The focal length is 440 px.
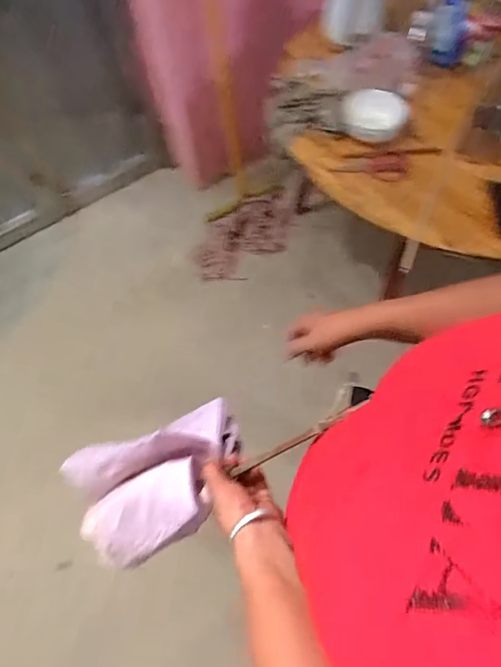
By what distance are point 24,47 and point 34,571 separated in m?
1.67

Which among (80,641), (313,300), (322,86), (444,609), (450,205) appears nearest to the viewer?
(444,609)

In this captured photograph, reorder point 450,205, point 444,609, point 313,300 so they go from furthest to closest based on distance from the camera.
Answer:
point 313,300 → point 450,205 → point 444,609

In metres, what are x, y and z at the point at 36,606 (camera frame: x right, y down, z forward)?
(-0.679, 0.865, 1.387)

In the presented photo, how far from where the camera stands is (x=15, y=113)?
5.181ft

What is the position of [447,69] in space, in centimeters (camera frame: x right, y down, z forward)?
(53.1, -71.4, 118.3)

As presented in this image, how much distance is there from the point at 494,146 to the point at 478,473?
1.12 metres

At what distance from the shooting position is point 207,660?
4.365 ft

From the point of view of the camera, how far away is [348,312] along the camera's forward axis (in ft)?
1.89

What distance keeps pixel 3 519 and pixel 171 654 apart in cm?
68.4

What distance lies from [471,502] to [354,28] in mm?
1810

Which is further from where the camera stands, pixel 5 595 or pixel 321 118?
pixel 5 595

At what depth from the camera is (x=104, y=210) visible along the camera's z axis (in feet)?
6.12

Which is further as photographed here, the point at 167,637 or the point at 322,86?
the point at 167,637

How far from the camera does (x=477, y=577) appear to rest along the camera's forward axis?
0.573ft

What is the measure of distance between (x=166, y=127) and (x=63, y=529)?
1551 mm

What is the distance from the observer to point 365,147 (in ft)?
3.66

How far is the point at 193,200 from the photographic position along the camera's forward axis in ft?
6.50

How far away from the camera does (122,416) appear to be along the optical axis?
1503 millimetres

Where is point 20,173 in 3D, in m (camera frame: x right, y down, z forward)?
(-0.930, -0.648, 1.773)

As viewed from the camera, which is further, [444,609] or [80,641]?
[80,641]

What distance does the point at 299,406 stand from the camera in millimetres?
1533

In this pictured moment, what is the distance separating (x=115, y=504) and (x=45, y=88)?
5.081ft
